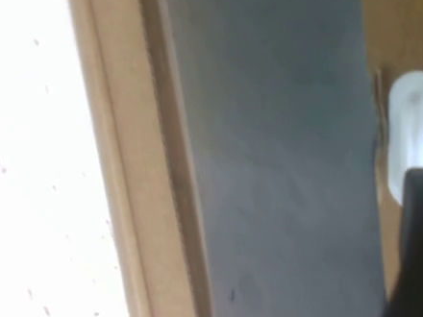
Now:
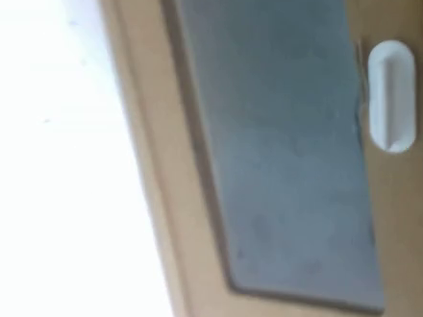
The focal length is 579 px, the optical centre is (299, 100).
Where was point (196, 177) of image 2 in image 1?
[178, 221]
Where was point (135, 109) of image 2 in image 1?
[108, 137]
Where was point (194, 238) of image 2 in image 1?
[175, 292]
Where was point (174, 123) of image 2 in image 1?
[153, 157]
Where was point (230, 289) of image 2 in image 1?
out of view
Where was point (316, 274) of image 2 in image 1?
out of view
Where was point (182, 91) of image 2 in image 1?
[162, 120]
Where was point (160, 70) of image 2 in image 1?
[137, 94]
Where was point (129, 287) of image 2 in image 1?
out of view
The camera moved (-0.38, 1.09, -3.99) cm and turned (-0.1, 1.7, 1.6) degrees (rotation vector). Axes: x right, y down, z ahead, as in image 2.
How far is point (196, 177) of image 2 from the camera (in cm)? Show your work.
In image 1: (178, 221)
Lens distortion: small
Corrected for the turn = (178, 221) rotated by (0.1, -1.7, -1.6) degrees = (163, 224)
Parallax in y = 224 - 177 = 47 px
Pixels from centre = 224 - 100 = 124 px
Depth = (focal length * move down - pixels from centre * move ahead) / parallax = (579 * 1.09 - 124 * (-3.99)) / 47 = (631.11 - (-494.76)) / 47 = 1125.87 / 47 = 24.0 cm
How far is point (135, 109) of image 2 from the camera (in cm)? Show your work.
In image 1: (108, 137)
Lens distortion: small
Corrected for the turn = (108, 137) rotated by (0.1, -1.7, -1.6) degrees = (90, 142)
Parallax in x = 90 - 135 = -45 px
Pixels from centre = 90 - 299 = -209 px
Depth = (focal length * move right - pixels from centre * move ahead) / parallax = (579 * (-0.38) - (-209) * (-3.99)) / (-45) = (-220.02 - 833.91) / (-45) = -1053.93 / (-45) = 23.4 cm
